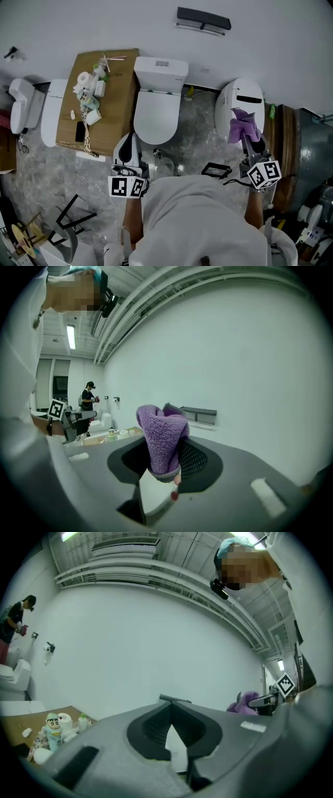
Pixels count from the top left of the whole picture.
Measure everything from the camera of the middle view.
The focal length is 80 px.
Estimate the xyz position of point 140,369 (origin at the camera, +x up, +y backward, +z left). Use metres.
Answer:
(0.434, -1.168, 0.413)

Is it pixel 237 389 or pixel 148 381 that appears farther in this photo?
pixel 148 381

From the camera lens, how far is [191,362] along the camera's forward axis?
676 millimetres

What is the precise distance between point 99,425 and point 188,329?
257.9 cm

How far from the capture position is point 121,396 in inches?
63.79

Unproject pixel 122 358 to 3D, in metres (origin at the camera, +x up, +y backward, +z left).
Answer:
(0.885, -1.595, 1.011)

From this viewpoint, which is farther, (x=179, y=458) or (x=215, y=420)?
(x=215, y=420)

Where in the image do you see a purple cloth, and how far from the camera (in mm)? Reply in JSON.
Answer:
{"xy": [161, 437], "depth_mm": 78}

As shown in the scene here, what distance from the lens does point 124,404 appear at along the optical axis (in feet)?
5.034

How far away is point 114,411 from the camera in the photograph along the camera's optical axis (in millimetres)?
2001

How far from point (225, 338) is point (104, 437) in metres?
1.672

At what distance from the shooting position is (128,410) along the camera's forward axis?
1.443 metres

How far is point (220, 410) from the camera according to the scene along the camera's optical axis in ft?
1.786

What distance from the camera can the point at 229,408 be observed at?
49.9 cm

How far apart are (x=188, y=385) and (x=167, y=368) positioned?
312mm

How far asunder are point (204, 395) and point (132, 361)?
1343 mm

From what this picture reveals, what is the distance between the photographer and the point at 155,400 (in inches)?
38.10

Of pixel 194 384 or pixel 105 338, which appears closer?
pixel 194 384
